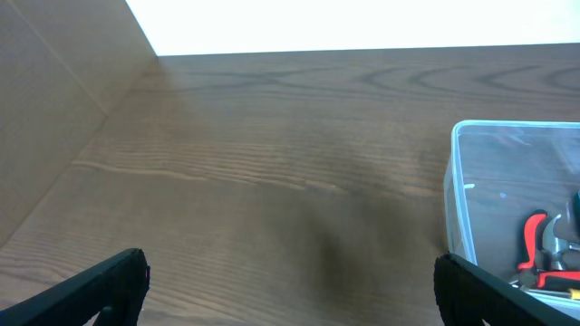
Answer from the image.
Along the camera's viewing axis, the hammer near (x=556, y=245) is 12.0 inches out.
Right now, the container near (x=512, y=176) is 15.9 inches from the gripper tips.
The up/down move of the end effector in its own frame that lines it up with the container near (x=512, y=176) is 4.3 inches down.
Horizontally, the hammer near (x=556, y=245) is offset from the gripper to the right.
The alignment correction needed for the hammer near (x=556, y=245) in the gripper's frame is 10.9 inches right and 5.5 inches down.
